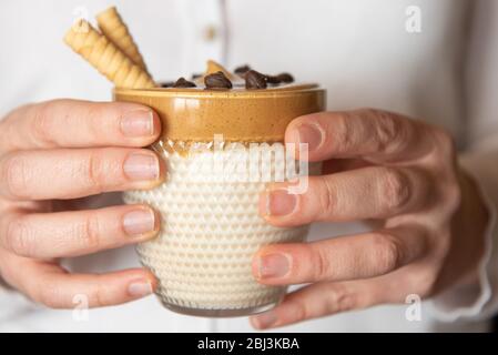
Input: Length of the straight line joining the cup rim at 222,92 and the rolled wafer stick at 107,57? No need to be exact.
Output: Straight line: 2 inches.
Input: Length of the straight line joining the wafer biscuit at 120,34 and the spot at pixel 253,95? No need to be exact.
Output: Straight line: 3 inches.
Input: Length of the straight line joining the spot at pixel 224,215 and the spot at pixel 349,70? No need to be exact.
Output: Straight line: 8 inches.
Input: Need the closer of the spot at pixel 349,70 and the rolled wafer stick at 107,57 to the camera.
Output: The rolled wafer stick at 107,57 is closer.
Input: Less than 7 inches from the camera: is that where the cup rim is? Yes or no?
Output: no
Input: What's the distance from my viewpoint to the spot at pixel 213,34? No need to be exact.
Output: I'd estimate 20 inches.
